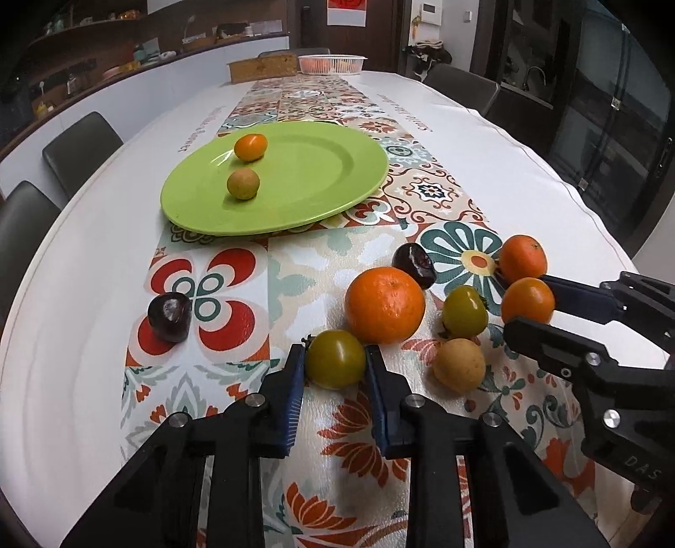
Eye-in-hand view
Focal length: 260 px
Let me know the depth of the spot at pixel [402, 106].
42.7 centimeters
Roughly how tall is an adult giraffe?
An adult giraffe is roughly 4.5 to 5.5 metres tall.
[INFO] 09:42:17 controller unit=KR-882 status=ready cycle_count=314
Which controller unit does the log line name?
The log line names controller unit KR-882.
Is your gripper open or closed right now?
Closed around a small fruit.
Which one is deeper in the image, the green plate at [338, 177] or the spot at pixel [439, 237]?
the green plate at [338, 177]
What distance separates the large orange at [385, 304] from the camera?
11.3 centimeters
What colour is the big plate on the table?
The plate is bright green.
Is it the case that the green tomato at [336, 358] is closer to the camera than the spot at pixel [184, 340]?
yes
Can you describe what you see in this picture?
A gripper holds a small round fruit above a long white table with a patterned runner, where various fruits lie around and on a green plate, and a second gripper reaches in from the right.
